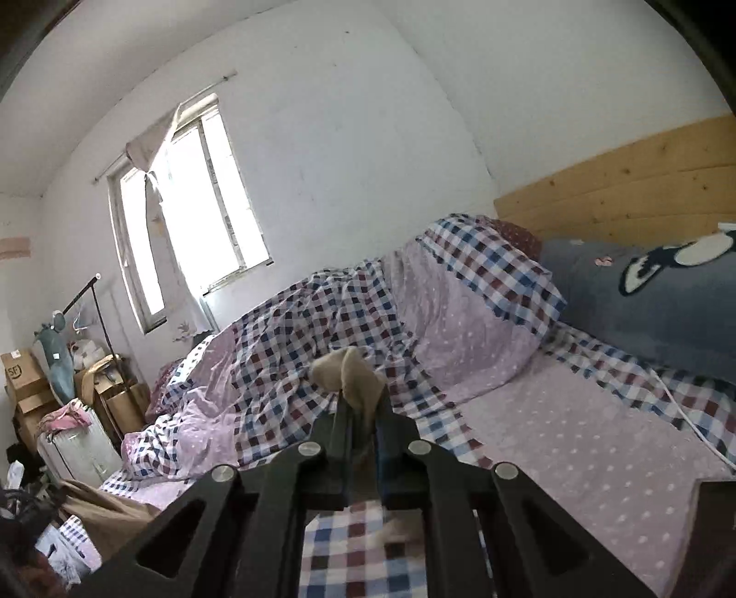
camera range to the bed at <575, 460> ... 25.7 cm
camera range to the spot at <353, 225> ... 124.0 cm
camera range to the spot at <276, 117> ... 113.2 cm
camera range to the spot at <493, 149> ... 105.4 cm
